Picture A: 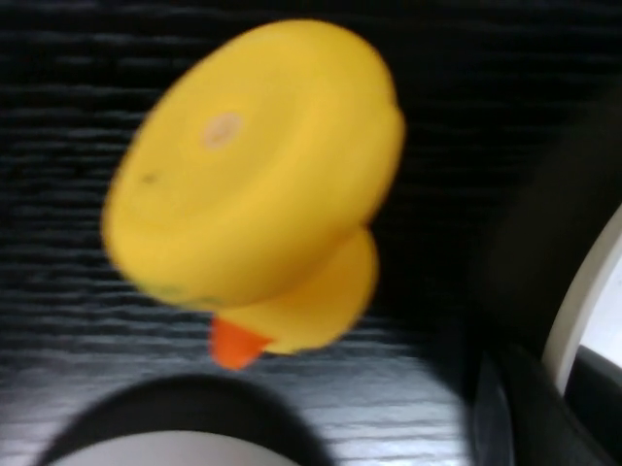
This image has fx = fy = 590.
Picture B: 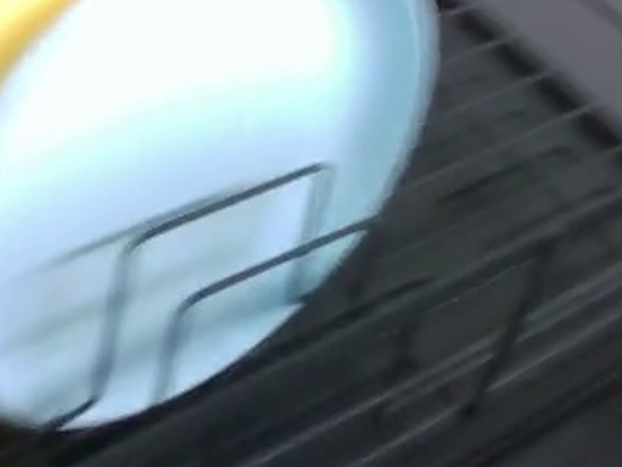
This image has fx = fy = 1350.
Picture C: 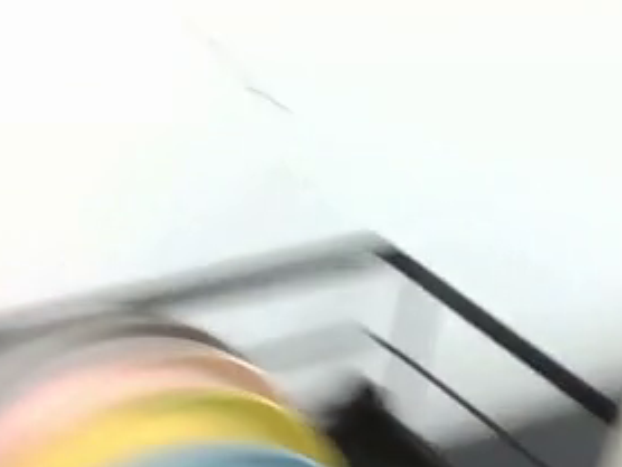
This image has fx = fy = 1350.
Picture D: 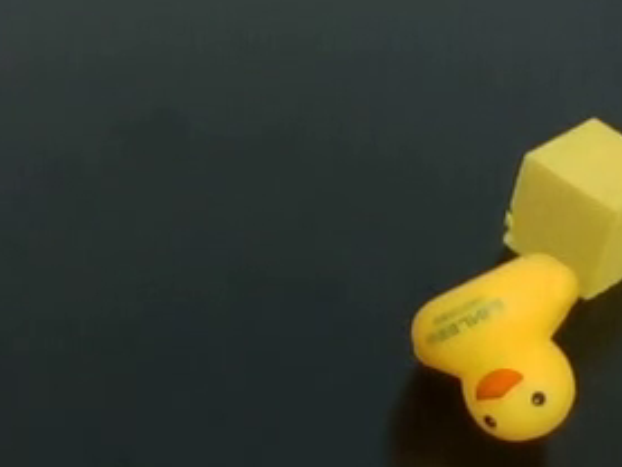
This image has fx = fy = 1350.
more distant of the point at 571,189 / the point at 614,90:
the point at 614,90
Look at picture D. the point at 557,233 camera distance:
420 millimeters
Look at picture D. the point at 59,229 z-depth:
418 millimeters
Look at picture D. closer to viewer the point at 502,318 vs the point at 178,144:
the point at 502,318
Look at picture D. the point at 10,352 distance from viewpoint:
374 millimeters
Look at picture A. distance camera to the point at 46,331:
130 millimeters
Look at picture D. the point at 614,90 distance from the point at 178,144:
179 millimeters
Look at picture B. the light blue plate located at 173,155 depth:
455 millimeters
